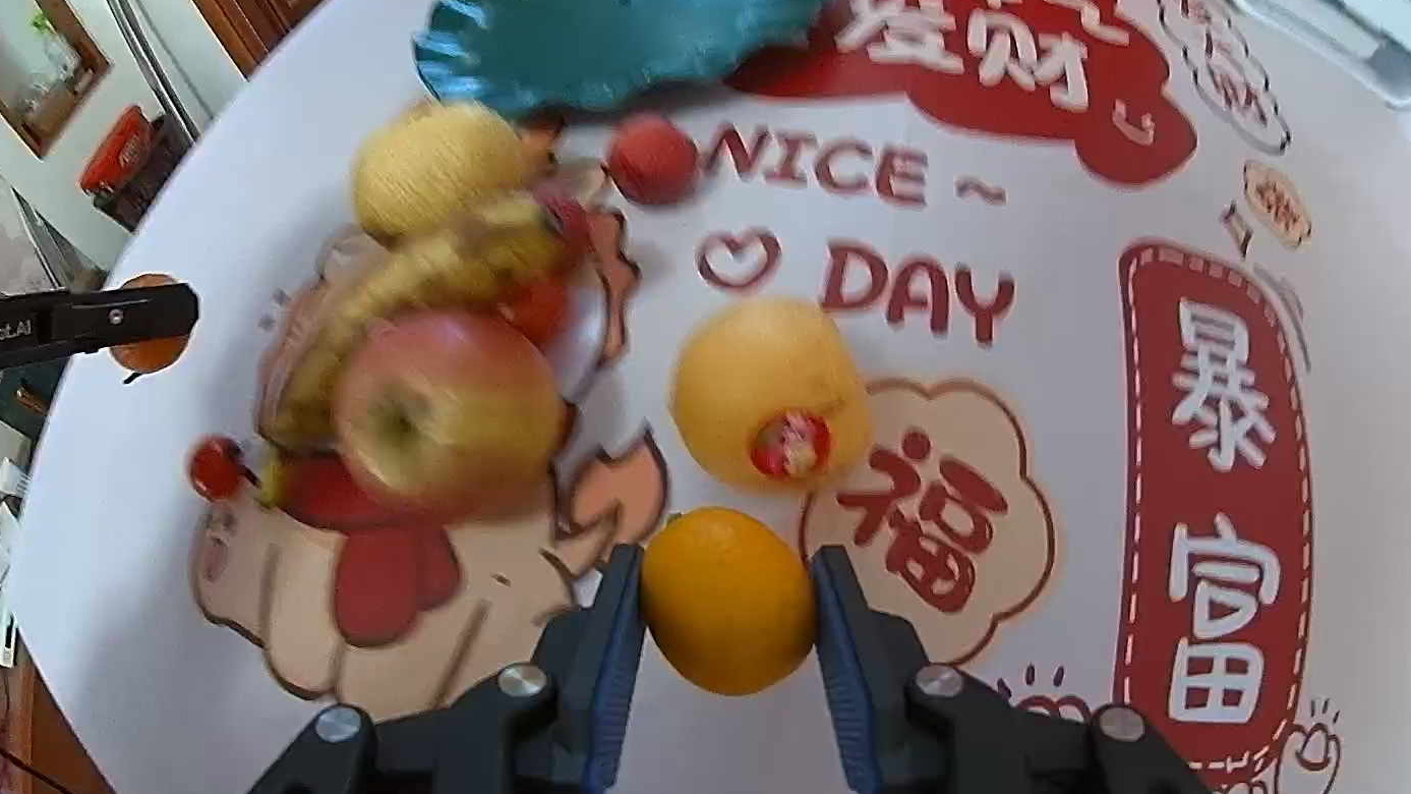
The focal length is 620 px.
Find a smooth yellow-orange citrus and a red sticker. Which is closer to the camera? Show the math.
Smooth yellow-orange citrus: pixel (728, 602), depth ≈ 10.4 cm
Red sticker: pixel (794, 447), depth ≈ 15.1 cm
Comparison: 10.4 < 15.1
Closer: smooth yellow-orange citrus
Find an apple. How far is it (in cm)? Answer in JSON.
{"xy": [447, 413], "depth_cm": 14.8}
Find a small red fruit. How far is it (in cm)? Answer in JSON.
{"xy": [652, 161], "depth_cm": 21.6}
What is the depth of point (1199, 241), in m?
0.213
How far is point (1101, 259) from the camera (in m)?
0.212
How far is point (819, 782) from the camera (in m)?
0.151
